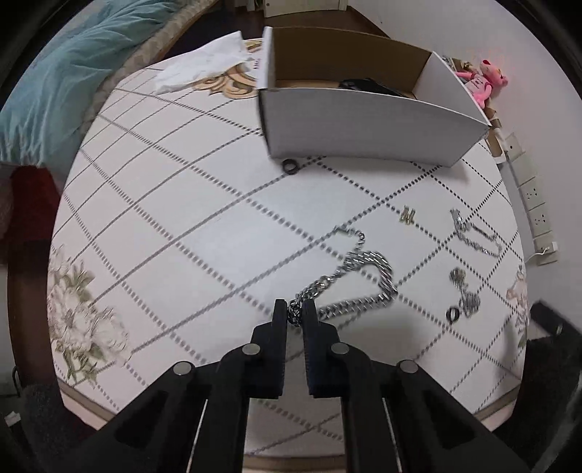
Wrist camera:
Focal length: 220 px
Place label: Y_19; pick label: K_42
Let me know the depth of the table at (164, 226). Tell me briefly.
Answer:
In camera coordinates, the table at (164, 226) has a depth of 6.2 in.
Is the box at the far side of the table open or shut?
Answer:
The box is open at the top.
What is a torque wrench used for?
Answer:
It is used to tighten a bolt or nut to a specific torque.
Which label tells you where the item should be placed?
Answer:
The item should be placed at Y_19.
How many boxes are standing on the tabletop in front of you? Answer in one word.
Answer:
One
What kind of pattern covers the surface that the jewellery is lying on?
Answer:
It has a diagonal criss-cross pattern on a pale background, with some floral decoration.
